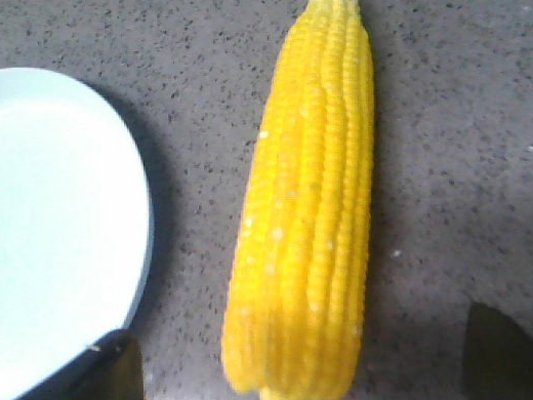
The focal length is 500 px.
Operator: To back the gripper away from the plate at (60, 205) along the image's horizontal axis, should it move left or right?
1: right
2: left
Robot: 1
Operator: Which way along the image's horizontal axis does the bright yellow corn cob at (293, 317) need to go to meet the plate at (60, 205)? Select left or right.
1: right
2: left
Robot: 2
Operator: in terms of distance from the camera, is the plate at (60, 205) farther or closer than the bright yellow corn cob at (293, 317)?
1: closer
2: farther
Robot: 2
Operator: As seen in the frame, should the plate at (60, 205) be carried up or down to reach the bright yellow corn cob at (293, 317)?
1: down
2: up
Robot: 1
